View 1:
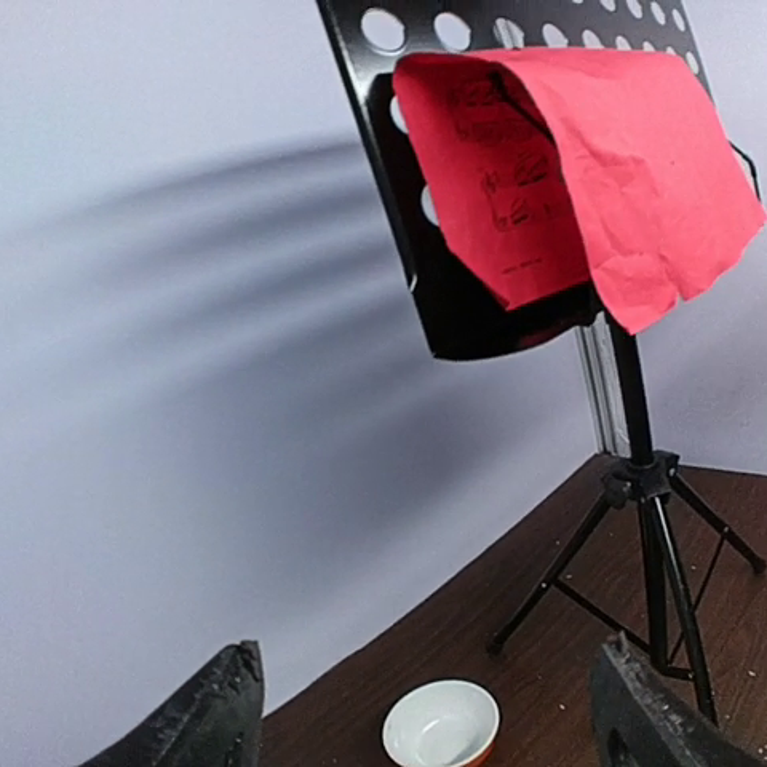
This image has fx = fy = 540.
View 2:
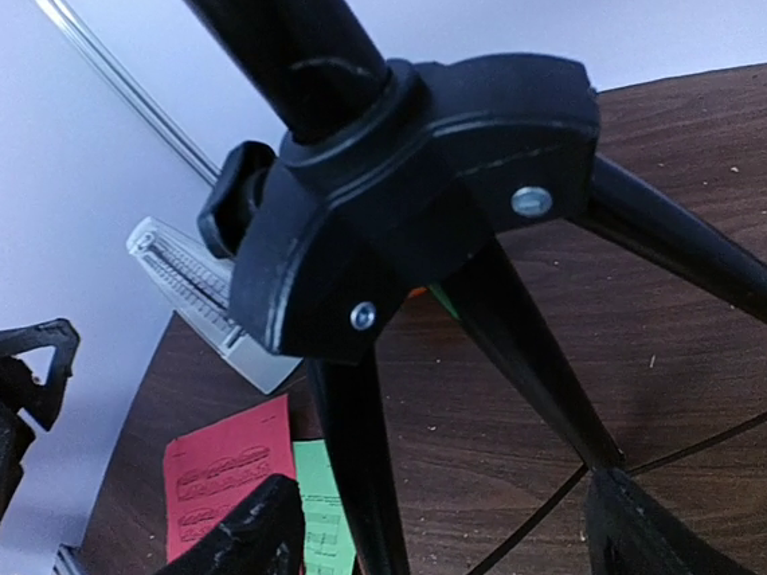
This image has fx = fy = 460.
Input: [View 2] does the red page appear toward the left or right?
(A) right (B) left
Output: B
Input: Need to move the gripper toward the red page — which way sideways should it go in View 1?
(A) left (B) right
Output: B
